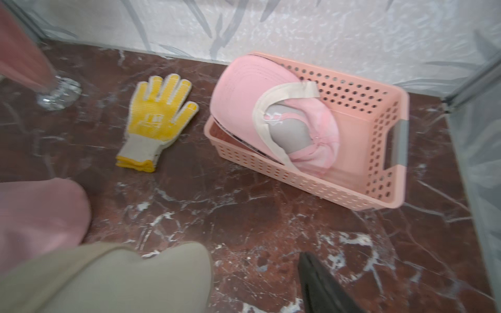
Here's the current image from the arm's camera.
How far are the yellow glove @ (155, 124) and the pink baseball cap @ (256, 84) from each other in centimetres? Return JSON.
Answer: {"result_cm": 22.9}
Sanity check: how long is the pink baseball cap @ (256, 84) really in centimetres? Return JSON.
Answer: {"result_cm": 24.8}
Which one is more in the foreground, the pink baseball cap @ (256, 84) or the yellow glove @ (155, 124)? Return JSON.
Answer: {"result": "pink baseball cap"}
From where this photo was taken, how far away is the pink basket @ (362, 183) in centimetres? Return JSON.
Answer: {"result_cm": 31.6}
